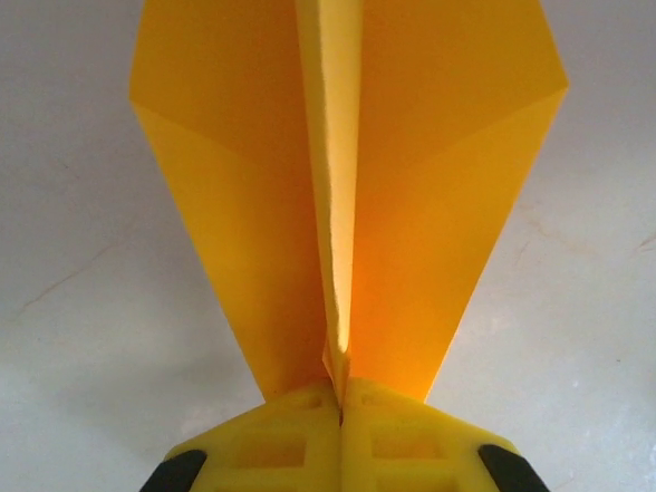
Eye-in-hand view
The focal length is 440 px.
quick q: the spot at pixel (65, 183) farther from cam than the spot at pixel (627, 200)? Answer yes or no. no
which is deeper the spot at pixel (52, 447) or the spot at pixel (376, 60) Comparing the spot at pixel (52, 447) with the spot at pixel (376, 60), the object at greater depth is the spot at pixel (52, 447).
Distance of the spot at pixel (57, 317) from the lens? The camera sees the spot at pixel (57, 317) at a depth of 0.107 metres.
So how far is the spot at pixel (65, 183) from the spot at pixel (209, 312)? Taking depth into account, the spot at pixel (65, 183) and the spot at pixel (209, 312) are 0.045 metres apart.
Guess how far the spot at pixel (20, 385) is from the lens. The distance from the camera to the spot at pixel (20, 385) is 0.108 metres.
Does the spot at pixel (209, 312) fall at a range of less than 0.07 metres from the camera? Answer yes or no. no
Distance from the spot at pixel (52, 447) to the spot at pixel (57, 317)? The distance from the spot at pixel (57, 317) to the spot at pixel (52, 447) is 0.035 metres.
